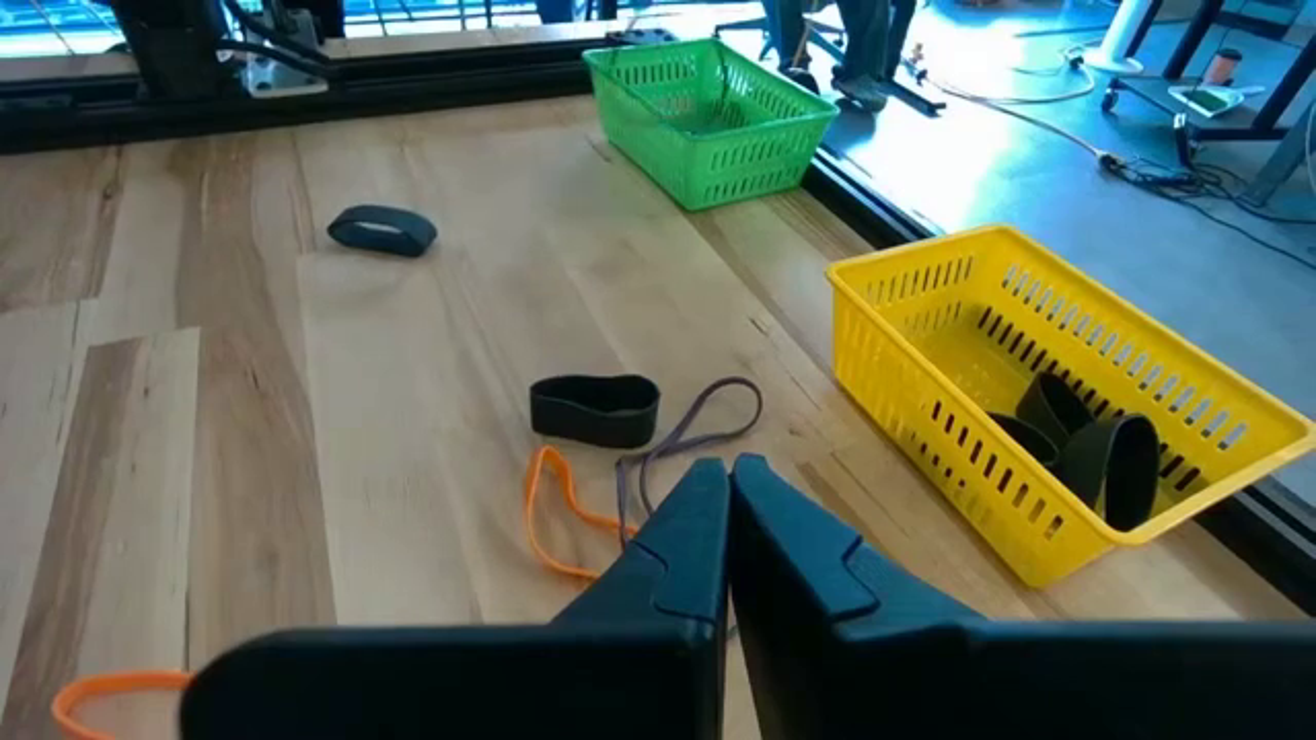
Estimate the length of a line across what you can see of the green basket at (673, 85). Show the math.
Physical span ≈ 16.7 cm
Edges: (584, 58), (800, 179)
Span in pixels = √((800 − 584)² + (179 − 58)²) = 248 px
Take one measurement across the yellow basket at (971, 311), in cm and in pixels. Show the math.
Physical span ≈ 14.3 cm
Edges: (833, 284), (1189, 515)
Span in pixels = √((1189 − 833)² + (515 − 284)²) = 424 px
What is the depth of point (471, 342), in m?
0.321
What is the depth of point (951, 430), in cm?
24.8
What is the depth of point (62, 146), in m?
0.427
